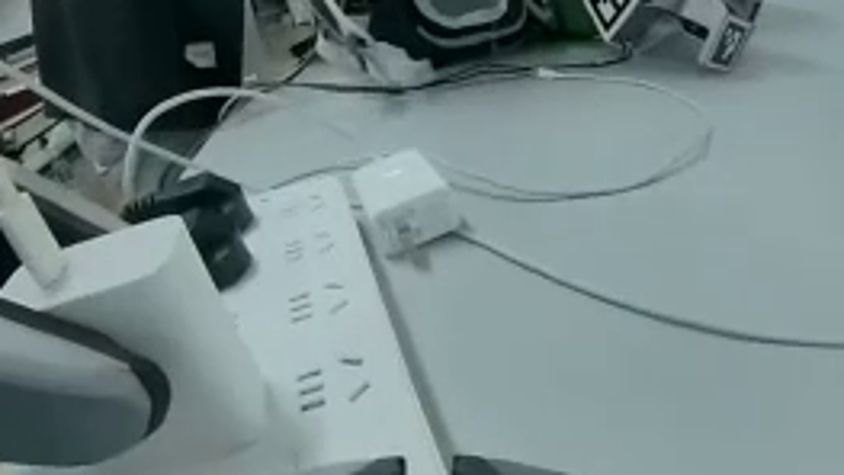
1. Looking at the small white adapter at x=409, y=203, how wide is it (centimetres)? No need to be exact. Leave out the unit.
4
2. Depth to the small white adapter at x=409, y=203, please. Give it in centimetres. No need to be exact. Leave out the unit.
24
